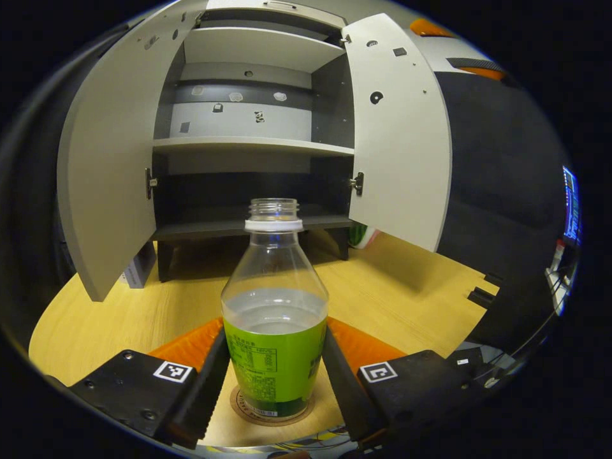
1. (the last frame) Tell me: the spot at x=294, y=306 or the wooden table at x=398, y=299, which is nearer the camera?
spot at x=294, y=306
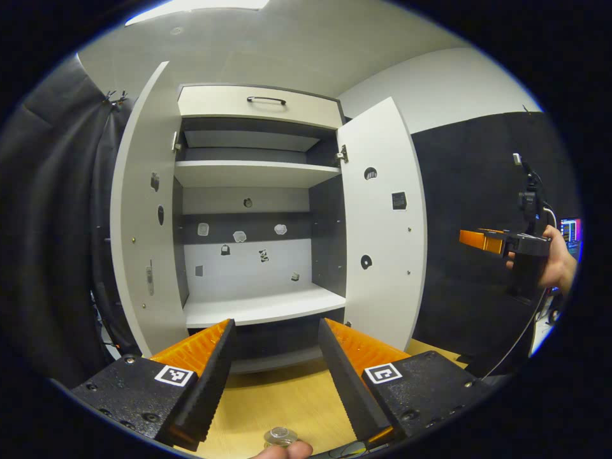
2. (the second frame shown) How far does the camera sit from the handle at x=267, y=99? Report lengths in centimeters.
45.1
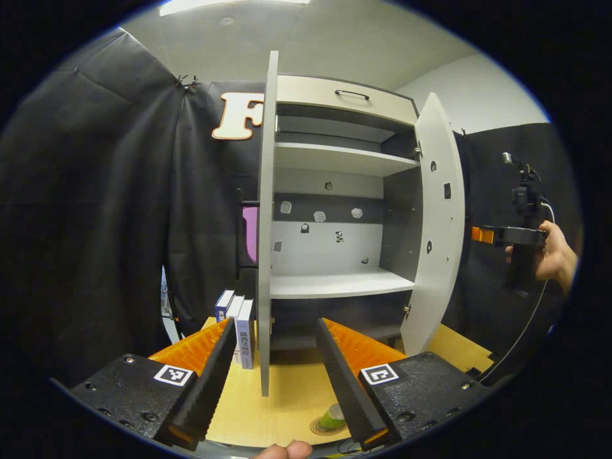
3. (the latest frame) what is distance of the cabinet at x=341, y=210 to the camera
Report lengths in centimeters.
79.7
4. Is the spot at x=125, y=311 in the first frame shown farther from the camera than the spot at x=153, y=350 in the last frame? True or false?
false
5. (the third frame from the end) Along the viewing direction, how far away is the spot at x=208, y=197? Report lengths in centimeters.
55.1
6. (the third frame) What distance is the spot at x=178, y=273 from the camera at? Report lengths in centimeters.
71.7
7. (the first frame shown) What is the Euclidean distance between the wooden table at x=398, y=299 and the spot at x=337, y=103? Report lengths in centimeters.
63.2
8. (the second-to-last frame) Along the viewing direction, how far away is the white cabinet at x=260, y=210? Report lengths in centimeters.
73.3
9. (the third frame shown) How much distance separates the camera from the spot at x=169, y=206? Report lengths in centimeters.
68.1
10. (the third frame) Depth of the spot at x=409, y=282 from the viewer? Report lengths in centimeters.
60.2
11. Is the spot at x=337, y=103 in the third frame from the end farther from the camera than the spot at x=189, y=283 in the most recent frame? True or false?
false
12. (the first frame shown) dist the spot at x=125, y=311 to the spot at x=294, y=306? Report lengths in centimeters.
42.5
